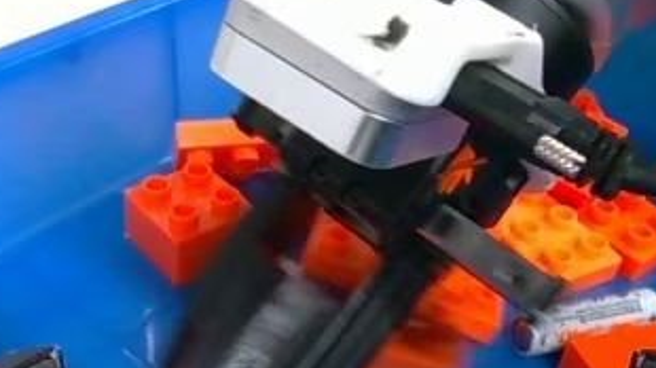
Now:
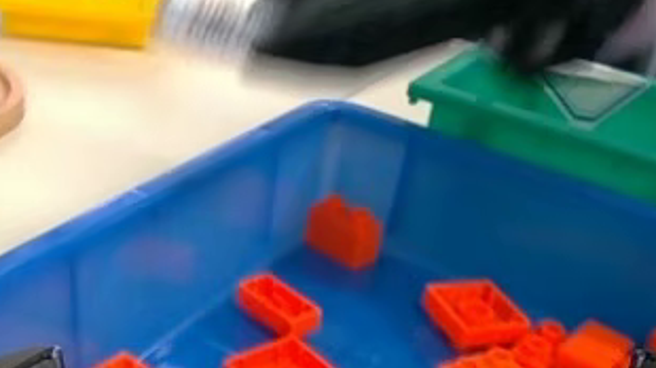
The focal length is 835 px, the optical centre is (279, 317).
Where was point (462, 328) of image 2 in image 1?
hidden
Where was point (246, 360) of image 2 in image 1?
hidden
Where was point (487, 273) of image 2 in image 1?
hidden
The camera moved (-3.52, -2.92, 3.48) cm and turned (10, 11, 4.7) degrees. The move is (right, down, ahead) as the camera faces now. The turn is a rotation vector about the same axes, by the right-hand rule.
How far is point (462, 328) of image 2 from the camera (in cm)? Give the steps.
Match in image 1: hidden, so can't triangulate
Depth ~ 31.0 cm
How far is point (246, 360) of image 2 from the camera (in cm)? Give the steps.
Match in image 1: hidden, so can't triangulate
Depth ~ 27.4 cm
